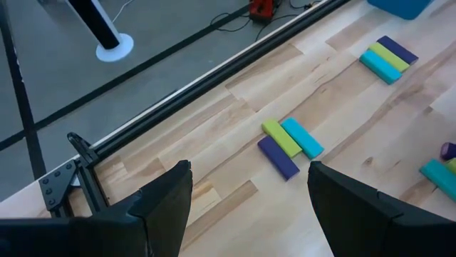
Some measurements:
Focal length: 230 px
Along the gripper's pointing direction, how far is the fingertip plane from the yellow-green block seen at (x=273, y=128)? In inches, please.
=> 10.5 inches forward.
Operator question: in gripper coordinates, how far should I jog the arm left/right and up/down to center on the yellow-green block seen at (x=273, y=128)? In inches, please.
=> Aligning the claw with the yellow-green block seen at (x=273, y=128) in the tool frame takes 2.4 inches right and 2.9 inches down.
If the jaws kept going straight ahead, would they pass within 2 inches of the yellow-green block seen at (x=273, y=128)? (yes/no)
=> No
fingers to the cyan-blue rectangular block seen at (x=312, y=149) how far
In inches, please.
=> Estimated at 11.0 inches.
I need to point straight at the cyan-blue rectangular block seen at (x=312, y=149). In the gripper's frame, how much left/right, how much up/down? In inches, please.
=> The in-plane displacement from the gripper axis to the cyan-blue rectangular block seen at (x=312, y=149) amounts to 4.7 inches right and 3.8 inches down.
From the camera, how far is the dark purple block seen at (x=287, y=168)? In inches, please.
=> The dark purple block seen at (x=287, y=168) sits about 13.9 inches away.
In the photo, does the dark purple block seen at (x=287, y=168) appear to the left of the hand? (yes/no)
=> No
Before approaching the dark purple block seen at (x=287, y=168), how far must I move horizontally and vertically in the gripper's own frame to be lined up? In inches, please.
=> The sideways and vertical offset from the gripper's axis to the dark purple block seen at (x=287, y=168) is 3.0 inches right and 4.7 inches down.
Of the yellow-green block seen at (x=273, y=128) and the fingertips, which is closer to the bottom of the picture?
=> The fingertips are nearer the bottom of the picture than the yellow-green block seen at (x=273, y=128).
